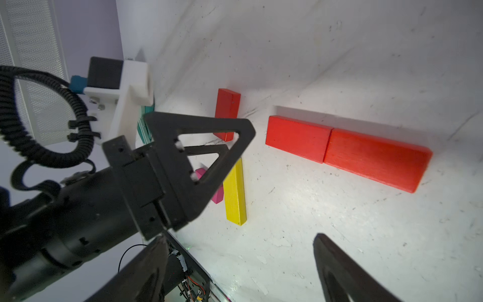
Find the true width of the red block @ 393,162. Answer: 3.0 cm.
